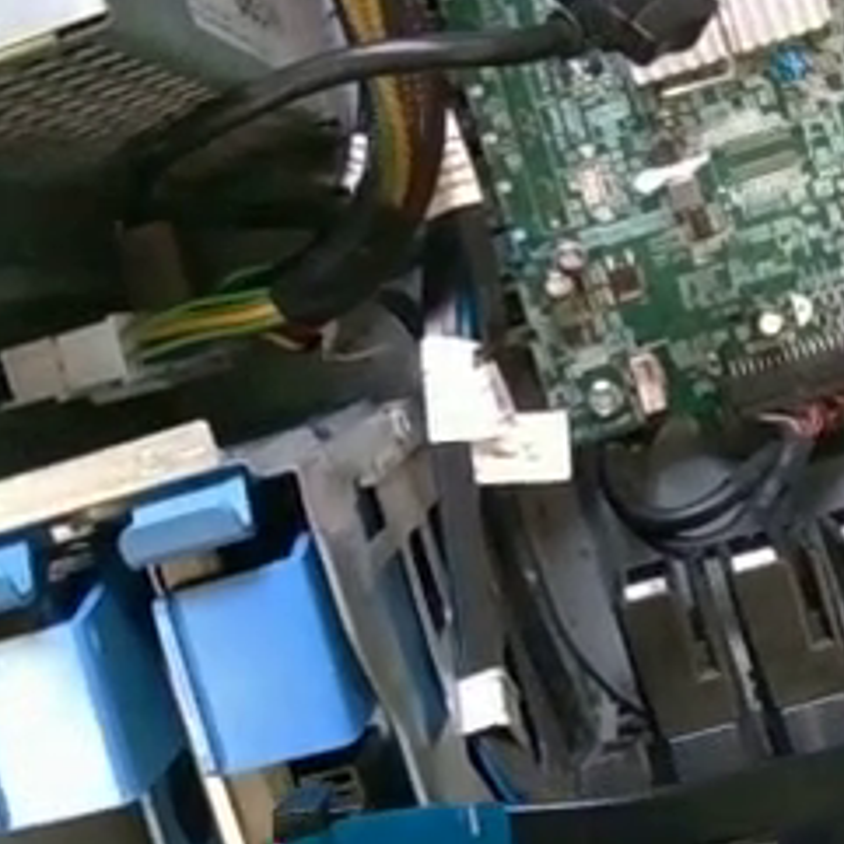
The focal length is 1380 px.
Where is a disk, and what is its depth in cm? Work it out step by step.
Position in the image: (120, 677)
Edge pixels: (35, 630), (96, 813)
Apparent size = √((96 − 35)² + (813 − 630)²) = 193 px
Real size ≈ 2.7 cm
Depth = focal length × real size ÷ apparent size = 1380 × 2.7 ÷ 193 = 19.3 cm
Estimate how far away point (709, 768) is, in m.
0.244
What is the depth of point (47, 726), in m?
0.189
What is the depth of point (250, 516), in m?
0.182
